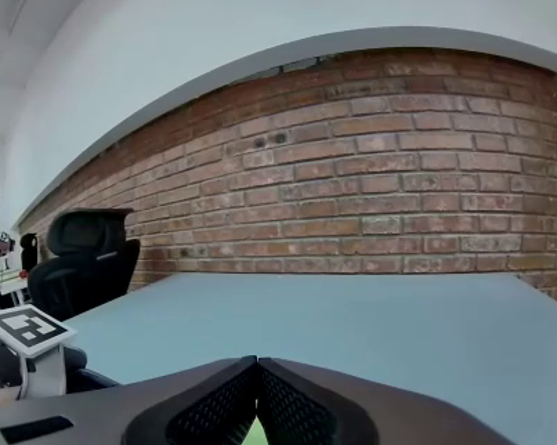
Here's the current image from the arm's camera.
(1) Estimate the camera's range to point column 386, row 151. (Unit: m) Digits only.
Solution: 0.556
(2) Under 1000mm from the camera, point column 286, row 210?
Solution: yes
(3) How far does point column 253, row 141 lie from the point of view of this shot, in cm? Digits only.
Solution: 66.9
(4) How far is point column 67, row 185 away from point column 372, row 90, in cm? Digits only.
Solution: 191.3
